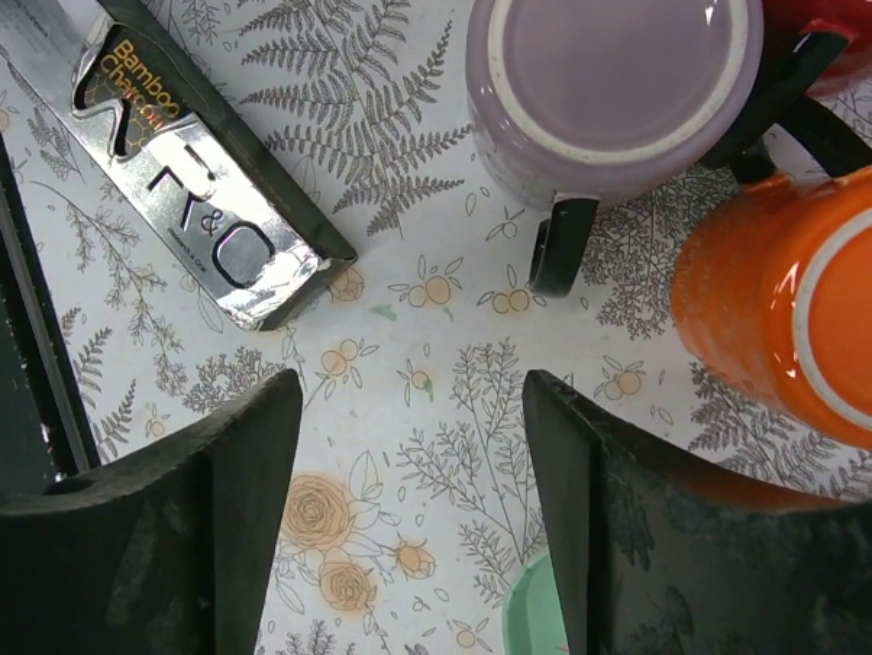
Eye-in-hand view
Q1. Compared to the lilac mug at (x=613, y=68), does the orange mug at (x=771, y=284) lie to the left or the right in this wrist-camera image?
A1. right

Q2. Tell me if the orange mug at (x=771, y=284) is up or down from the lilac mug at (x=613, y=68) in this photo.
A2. down

